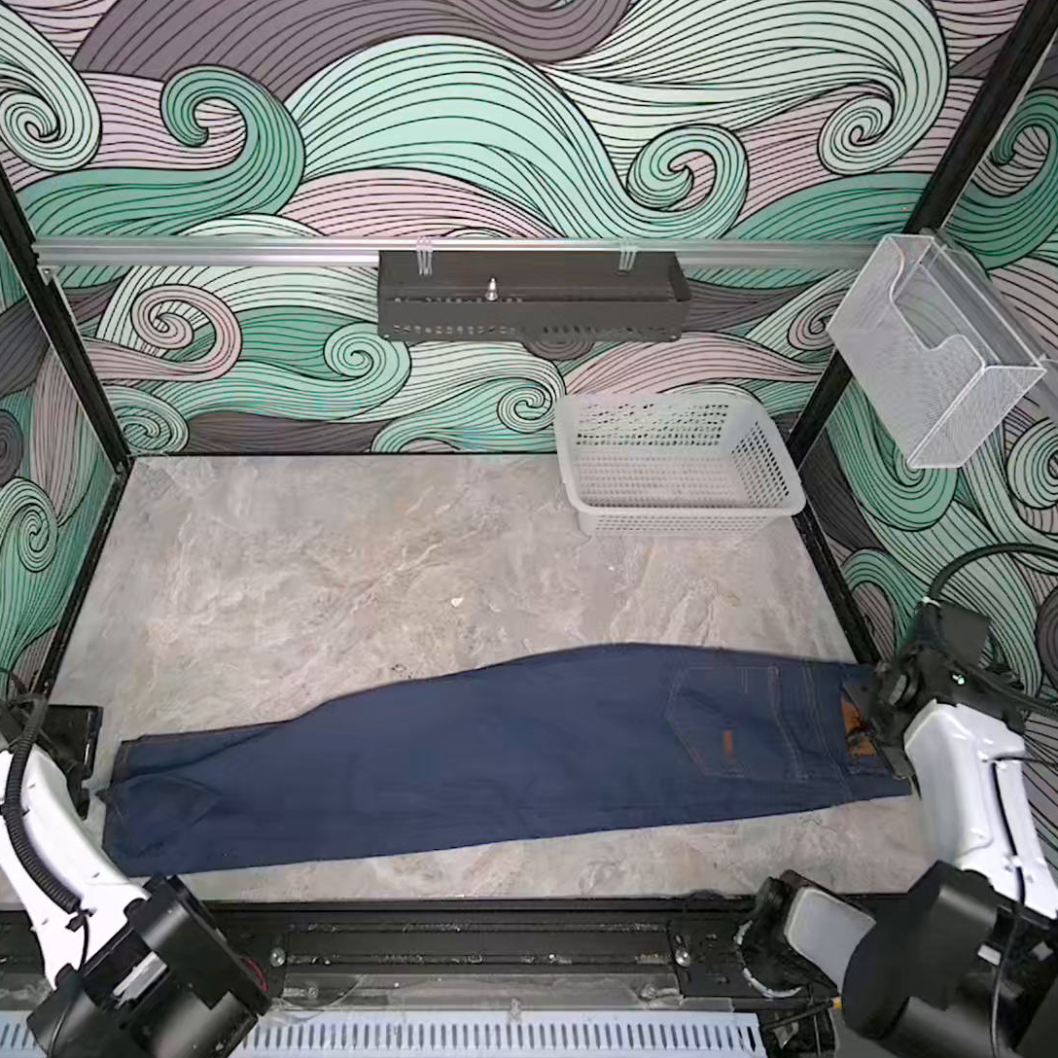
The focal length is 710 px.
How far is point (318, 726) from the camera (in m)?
0.918
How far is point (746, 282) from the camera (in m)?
1.049
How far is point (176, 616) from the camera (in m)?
1.039
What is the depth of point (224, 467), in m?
1.245
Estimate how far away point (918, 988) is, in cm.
41.0
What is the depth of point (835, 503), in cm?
117.8
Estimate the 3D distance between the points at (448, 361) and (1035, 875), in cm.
92.0
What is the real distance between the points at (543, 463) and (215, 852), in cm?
78.8
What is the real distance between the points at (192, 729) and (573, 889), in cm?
50.4
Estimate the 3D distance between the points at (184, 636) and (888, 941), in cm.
85.7
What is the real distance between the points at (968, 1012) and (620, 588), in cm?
68.3
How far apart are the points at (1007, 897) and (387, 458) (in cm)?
101.7
